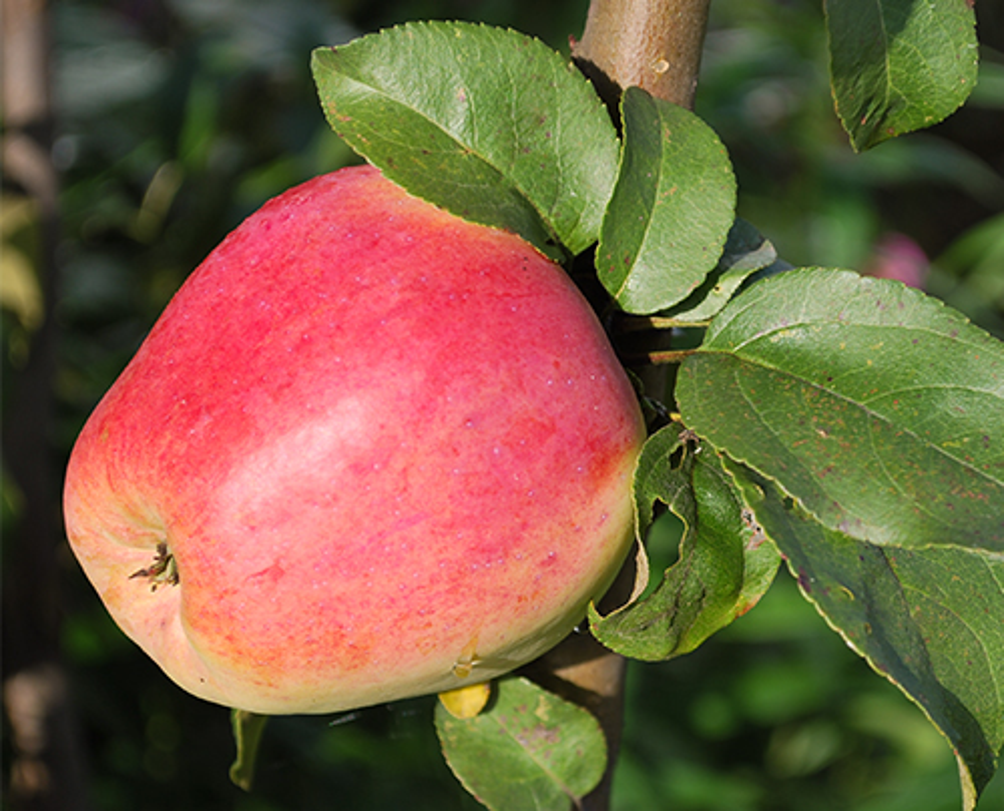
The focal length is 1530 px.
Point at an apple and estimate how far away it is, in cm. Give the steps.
Location: (358, 460)
Opposite edges: (97, 589), (603, 336)
Span in the image = √((603 − 97)² + (589 − 336)²) = 566 px
Actual span ≈ 7.6 cm
Depth = focal length × actual span / span in the image = 1530 × 7.6 / 566 = 20.5 cm
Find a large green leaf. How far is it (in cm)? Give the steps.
Location: (478, 127)
Opposite edges: (318, 51), (611, 187)
Span in the image = √((611 − 318)² + (187 − 51)²) = 323 px
Actual span ≈ 4.4 cm
Depth = focal length × actual span / span in the image = 1530 × 4.4 / 323 = 20.8 cm
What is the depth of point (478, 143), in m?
0.21
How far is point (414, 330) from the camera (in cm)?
20.3
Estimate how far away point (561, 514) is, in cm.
20.5
